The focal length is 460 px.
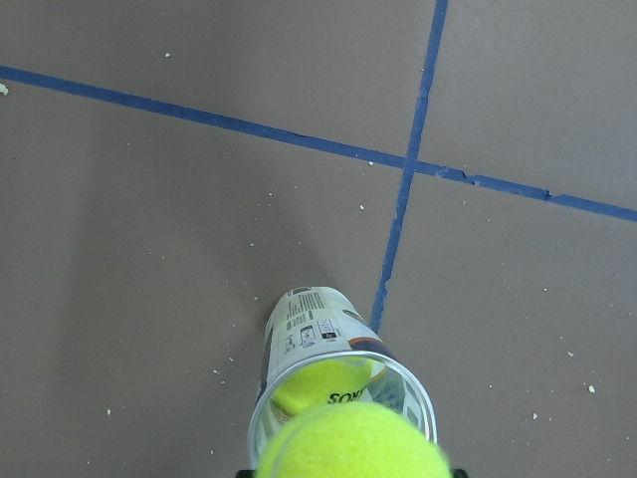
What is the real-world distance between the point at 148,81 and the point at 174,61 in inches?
1.04

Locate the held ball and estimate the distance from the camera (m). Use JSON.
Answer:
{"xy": [350, 446], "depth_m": 0.142}

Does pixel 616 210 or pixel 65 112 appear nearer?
pixel 65 112

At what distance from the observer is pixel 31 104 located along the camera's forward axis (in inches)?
14.53

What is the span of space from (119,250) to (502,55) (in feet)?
1.183

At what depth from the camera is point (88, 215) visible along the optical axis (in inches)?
14.83

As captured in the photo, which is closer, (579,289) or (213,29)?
(213,29)

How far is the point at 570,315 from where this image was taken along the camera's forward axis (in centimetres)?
41.1

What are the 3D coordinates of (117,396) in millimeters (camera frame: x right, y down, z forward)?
(-168, 131, 387)

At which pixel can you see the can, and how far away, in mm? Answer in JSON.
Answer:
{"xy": [306, 320], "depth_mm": 252}

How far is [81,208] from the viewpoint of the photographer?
0.376m

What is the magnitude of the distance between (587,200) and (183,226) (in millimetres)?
350

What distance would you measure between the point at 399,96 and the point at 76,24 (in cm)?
26.8

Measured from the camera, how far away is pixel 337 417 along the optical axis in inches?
6.11

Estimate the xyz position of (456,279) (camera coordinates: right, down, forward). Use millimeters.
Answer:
(120, 33, 402)

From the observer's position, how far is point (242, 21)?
1.236 feet

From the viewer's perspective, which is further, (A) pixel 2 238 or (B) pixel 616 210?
(B) pixel 616 210

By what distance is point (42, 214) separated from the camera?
0.374 metres

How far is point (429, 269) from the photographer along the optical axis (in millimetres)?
400
